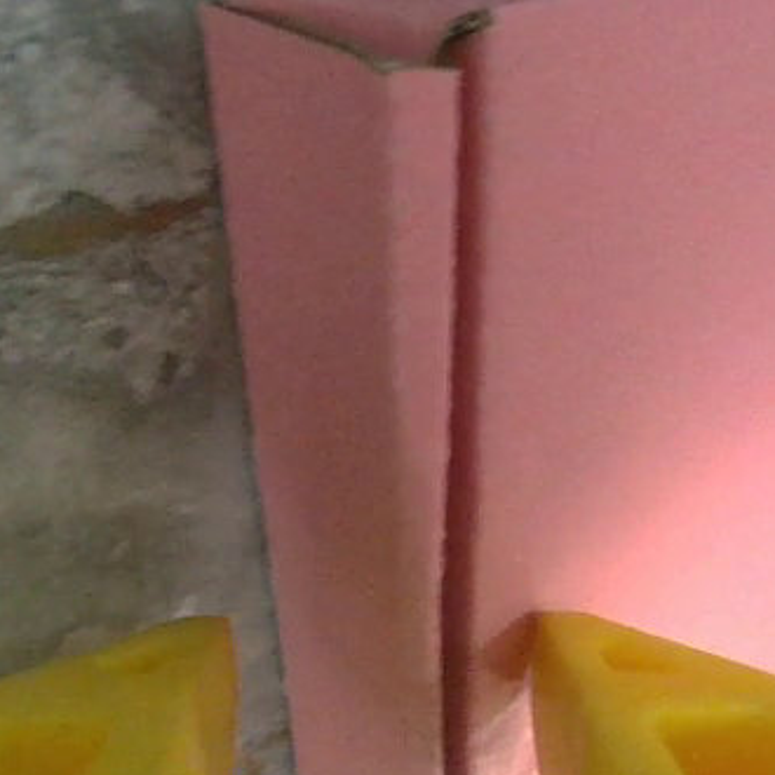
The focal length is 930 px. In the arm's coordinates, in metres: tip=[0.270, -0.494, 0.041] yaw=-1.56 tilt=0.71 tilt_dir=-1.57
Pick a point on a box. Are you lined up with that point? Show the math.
Box: pixel (670, 252)
Where the gripper would land, going straight down: (379, 665)
Gap right in the image ≈ 0.022 m
Gap up in the image ≈ 0.043 m
Image right, in the arm's axes = (cos(yaw), sin(yaw)) = (cos(-1.56), sin(-1.56)) = (0.011, -1.000)
Image up, in the arm's axes = (-sin(yaw), cos(yaw)) = (1.000, 0.011)
Move = gap right * image right + gap up * image up = 0.022 * (0.011, -1.000) + 0.043 * (1.000, 0.011) = (0.043, -0.022) m
Target = tip + move = (0.270, -0.494) + (0.043, -0.022) = (0.313, -0.516) m
Length of the move = sqrt(0.043^2 + (-0.022)^2) = 0.048 m
Lined up (within 0.02 m)? 0.048 >= 0.02, so no
